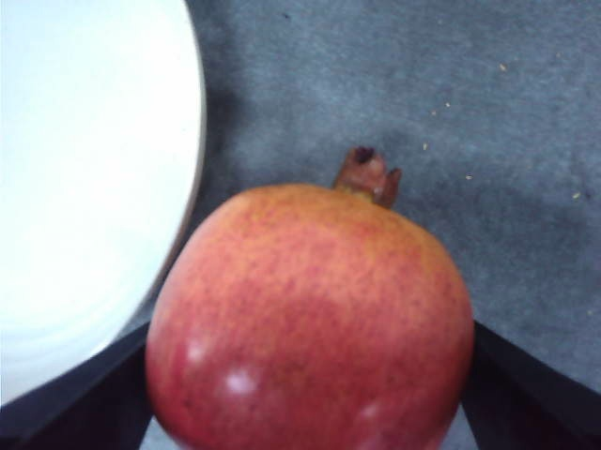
The pomegranate located at x=310, y=320 has a depth from the camera of 7 cm.
Comparing the point at x=335, y=94 and the point at x=31, y=297, the more distant object is the point at x=31, y=297.
Given the point at x=238, y=72 and the point at x=390, y=351, the farther one from the lens is the point at x=238, y=72.
Taking depth into account, the point at x=31, y=297 and the white plate located at x=85, y=169 are 6 cm apart.
The distance of the point at x=390, y=351 from the point at x=238, y=72 is about 12 cm.
The white plate located at x=85, y=169 sits 16 cm from the camera.
